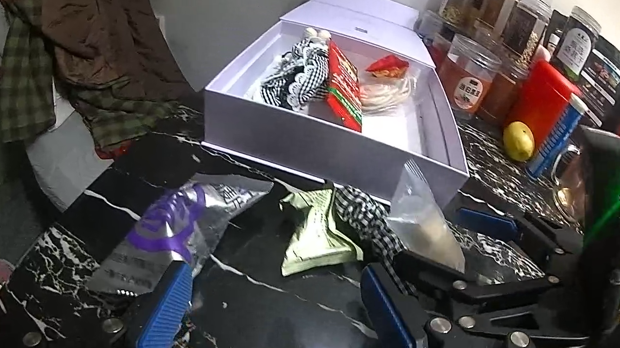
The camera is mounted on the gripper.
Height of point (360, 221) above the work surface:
23 millimeters
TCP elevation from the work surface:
58 millimeters
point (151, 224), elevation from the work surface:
51 millimeters
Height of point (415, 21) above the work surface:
74 millimeters
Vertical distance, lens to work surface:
178 millimeters
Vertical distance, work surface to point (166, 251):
50 millimeters
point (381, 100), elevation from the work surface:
27 millimeters
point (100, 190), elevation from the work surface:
0 millimeters
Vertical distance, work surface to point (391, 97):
32 millimeters
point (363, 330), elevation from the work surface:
0 millimeters
